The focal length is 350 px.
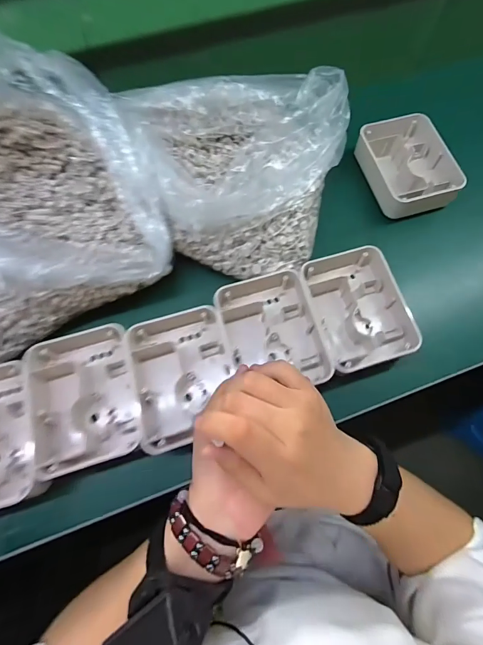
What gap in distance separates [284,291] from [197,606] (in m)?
0.288

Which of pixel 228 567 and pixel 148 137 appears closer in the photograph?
pixel 228 567

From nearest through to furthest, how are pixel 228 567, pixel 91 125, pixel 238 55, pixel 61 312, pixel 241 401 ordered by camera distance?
pixel 241 401
pixel 228 567
pixel 91 125
pixel 61 312
pixel 238 55

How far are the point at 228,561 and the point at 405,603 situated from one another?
19.3 centimetres

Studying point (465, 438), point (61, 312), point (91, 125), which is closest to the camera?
point (91, 125)

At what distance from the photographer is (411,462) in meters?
1.063

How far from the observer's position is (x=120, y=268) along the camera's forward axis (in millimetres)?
356

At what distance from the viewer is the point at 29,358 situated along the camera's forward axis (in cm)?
37.5

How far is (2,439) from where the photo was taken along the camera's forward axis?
38.8 centimetres

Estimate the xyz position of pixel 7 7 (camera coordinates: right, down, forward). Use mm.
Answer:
(-425, -580, 630)

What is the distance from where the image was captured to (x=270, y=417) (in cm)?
22.1

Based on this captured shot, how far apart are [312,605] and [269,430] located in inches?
5.91

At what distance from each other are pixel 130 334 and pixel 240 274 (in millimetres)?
134

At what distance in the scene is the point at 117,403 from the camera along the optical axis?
0.395 metres

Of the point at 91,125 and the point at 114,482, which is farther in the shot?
the point at 114,482

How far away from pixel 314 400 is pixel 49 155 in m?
0.396

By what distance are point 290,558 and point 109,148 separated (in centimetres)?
48.2

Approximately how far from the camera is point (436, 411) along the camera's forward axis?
3.283 ft

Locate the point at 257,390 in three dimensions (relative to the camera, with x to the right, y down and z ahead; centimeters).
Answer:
(1.1, 4.1, 22.9)

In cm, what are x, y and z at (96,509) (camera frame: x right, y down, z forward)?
(-15.1, 19.4, 40.8)

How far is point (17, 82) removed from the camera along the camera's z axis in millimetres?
322

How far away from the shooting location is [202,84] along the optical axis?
386 millimetres

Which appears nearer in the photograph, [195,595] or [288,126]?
[195,595]
